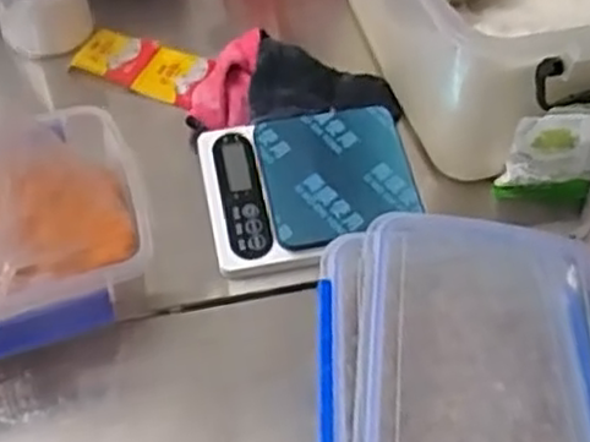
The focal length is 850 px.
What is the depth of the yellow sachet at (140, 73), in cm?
83.4
